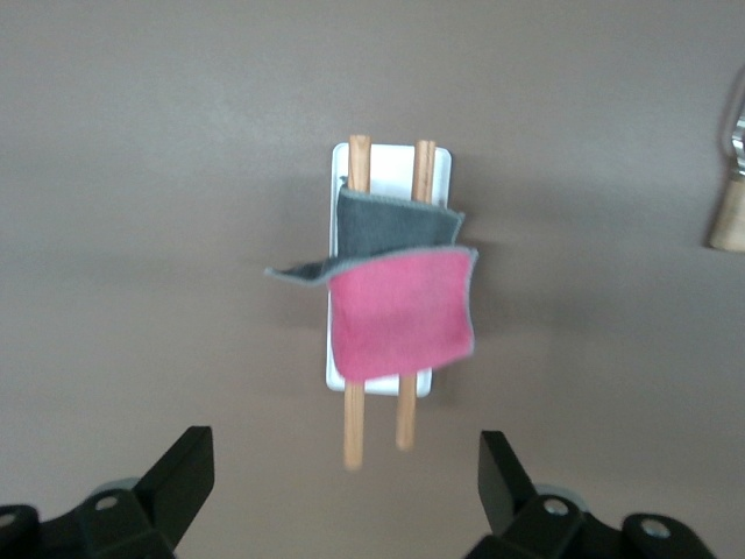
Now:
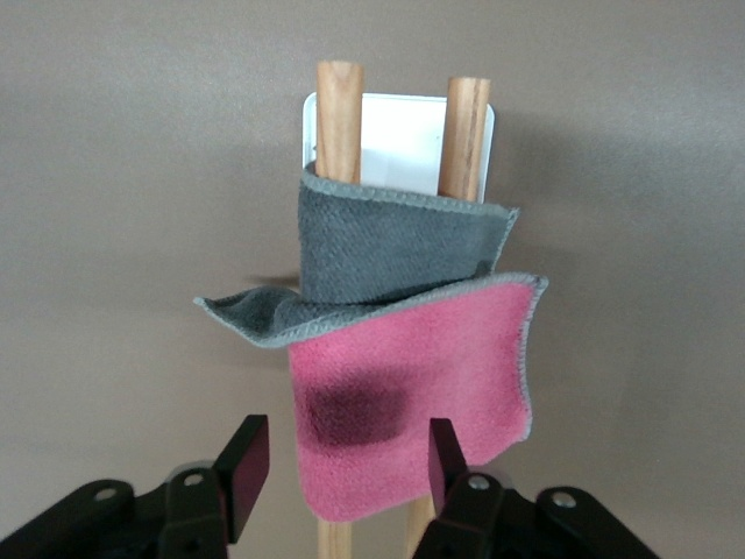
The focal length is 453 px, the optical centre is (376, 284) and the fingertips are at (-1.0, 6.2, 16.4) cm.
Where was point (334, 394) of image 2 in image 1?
[356, 301]
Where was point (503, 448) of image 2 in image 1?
[455, 356]
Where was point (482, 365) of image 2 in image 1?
[440, 300]
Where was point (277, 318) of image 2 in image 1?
[325, 266]
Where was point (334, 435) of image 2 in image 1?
[356, 326]
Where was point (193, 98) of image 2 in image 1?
[262, 147]
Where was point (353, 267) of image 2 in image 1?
[366, 235]
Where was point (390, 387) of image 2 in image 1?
[385, 301]
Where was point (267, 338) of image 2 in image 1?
[318, 277]
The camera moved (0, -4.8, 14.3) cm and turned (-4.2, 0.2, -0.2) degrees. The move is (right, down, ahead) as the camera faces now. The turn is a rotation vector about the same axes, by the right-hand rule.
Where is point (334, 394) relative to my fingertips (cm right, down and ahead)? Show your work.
Same point in image 1: (356, 301)
Lens distortion: small
With the camera's turn undone = (356, 301) rotated by (4.2, -0.2, 0.2) degrees = (354, 268)
Parallax in y = 268 - 394 = -126 px
Pixels from centre = 268 - 284 = -16 px
Depth = (focal length · move down - pixels from centre · move ahead) / parallax = (453 · (-4.8) - (-16) · 14.3) / (-126) = (-2174.4 - (-228.8)) / (-126) = -1945.6 / (-126) = 15.4 cm
Right of the camera = (x - centre x) · depth / focal length = (334 - 376) · 15.4 / 453 = -1.4 cm
Down from the camera = (y - centre y) · depth / focal length = (394 - 284) · 15.4 / 453 = 3.7 cm
From the fingertips = (right, down, depth) - fingertips = (-1.4, 3.7, 15.4) - (-1.0, 6.2, 16.4) = (-0.4, -2.5, -1.0) cm
Between the fingers? no
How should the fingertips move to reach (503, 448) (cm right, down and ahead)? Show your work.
Same point in image 1: (455, 356)
Lens distortion: small
With the camera's turn undone = (455, 356) rotated by (4.2, -0.2, 0.2) degrees = (452, 323)
Parallax in y = 323 - 448 = -125 px
Pixels from centre = 323 - 284 = 39 px
Depth = (focal length · move down - pixels from centre · move ahead) / parallax = (453 · (-4.8) - 39 · 14.3) / (-125) = (-2174.4 - 557.7) / (-125) = -2732.1 / (-125) = 21.9 cm
Right of the camera = (x - centre x) · depth / focal length = (503 - 376) · 21.9 / 453 = 6.1 cm
Down from the camera = (y - centre y) · depth / focal length = (448 - 284) · 21.9 / 453 = 7.9 cm
From the fingertips = (right, down, depth) - fingertips = (6.1, 7.9, 21.9) - (-1.0, 6.2, 16.4) = (7.1, 1.7, 5.5) cm
Between the fingers? no
